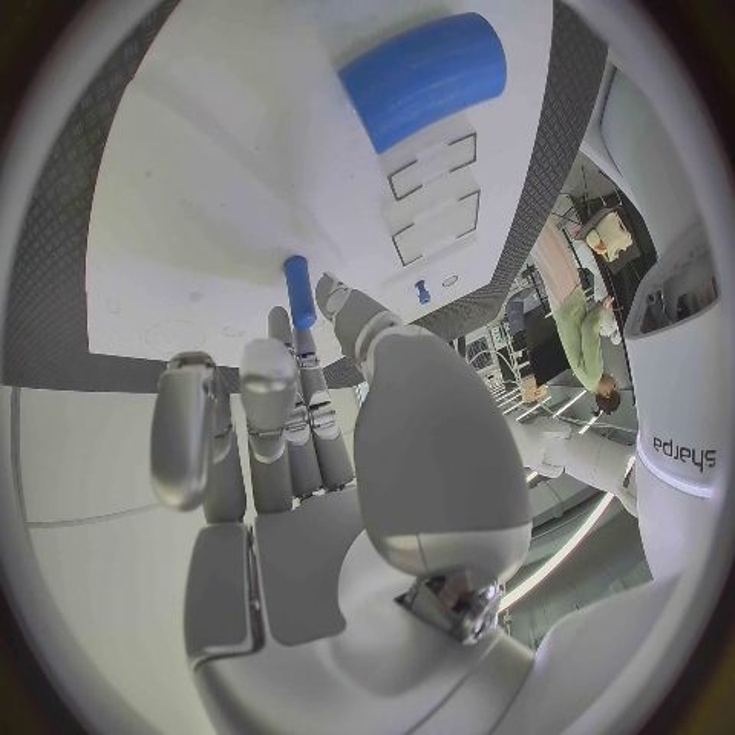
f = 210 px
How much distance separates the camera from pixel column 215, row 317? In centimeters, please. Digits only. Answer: 16.0
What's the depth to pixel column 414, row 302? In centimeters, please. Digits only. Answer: 27.6
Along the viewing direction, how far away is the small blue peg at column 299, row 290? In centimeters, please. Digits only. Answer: 12.7
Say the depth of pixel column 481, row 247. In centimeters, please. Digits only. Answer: 19.9
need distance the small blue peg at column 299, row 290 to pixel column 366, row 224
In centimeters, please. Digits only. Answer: 6.0
